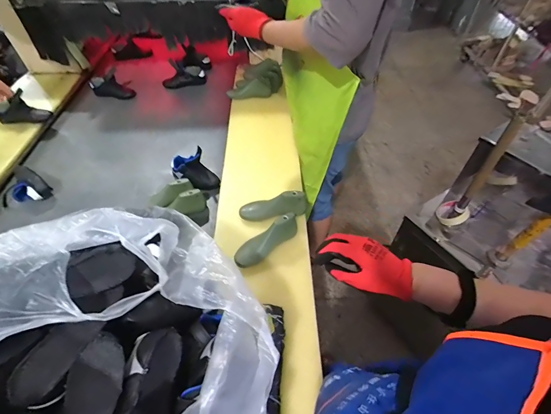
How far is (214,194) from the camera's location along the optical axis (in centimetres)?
102.4

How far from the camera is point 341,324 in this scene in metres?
1.423

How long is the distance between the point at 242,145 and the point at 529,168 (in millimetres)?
876

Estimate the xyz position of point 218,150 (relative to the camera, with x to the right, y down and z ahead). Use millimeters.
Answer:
(-212, -209, 1101)

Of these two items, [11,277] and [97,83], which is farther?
[97,83]

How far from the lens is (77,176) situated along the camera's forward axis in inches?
44.91

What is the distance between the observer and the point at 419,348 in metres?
1.399

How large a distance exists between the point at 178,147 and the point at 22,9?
926 millimetres

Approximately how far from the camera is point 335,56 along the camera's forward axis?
70.1 cm

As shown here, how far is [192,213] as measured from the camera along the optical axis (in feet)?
3.161

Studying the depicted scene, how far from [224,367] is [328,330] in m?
1.145

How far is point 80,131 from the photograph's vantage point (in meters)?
1.247

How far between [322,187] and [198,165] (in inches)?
18.91

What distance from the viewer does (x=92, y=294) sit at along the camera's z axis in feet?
1.570

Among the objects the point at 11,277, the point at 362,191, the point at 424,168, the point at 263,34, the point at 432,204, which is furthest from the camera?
the point at 424,168

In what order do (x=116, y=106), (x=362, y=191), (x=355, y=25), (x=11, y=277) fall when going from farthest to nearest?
(x=362, y=191)
(x=116, y=106)
(x=355, y=25)
(x=11, y=277)

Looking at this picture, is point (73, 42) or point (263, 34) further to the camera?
point (73, 42)

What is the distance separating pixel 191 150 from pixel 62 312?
0.794 m

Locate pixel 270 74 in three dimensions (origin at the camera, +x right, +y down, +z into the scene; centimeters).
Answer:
(-2.4, -60.4, 136.1)

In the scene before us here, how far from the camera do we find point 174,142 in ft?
3.824

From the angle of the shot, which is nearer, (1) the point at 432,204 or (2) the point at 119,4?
(1) the point at 432,204

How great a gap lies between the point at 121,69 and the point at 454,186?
1520 millimetres

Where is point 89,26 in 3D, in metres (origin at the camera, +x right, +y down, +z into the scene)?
(-0.830, -0.804, 1.328)
